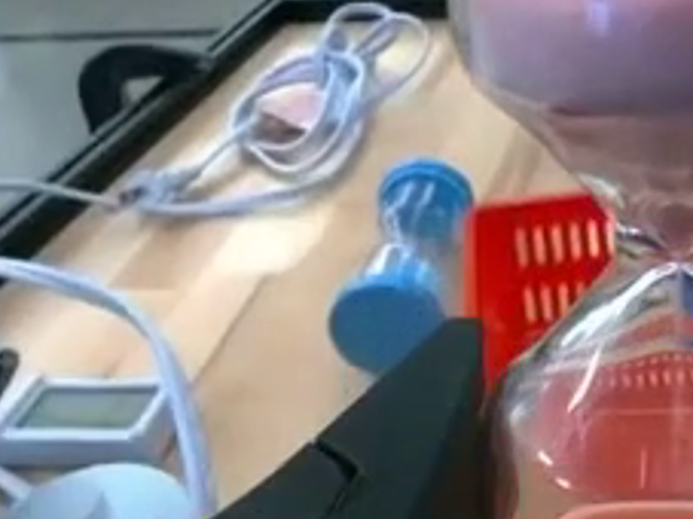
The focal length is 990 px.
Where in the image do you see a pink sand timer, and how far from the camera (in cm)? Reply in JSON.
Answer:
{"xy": [667, 32], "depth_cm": 6.2}

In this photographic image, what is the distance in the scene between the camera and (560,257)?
382 millimetres

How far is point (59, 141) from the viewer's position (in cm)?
281.1

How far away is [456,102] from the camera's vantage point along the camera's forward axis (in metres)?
0.603

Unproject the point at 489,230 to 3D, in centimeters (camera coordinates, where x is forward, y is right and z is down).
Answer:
(37.6, 5.5, -1.1)

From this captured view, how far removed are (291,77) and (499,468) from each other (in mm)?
567

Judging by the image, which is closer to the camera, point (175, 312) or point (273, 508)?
point (273, 508)

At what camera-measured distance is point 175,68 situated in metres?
0.667

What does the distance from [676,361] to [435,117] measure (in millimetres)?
530

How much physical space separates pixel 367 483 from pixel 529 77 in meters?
0.031

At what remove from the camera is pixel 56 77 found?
319.6cm

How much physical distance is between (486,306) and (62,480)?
149mm

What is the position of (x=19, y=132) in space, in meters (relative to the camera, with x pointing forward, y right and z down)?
(2.896, -0.833, -0.344)

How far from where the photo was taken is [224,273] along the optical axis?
1.614 feet

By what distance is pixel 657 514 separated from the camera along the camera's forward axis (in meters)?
0.069

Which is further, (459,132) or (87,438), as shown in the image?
(459,132)

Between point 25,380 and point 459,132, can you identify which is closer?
point 25,380

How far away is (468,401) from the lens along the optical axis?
0.086 m
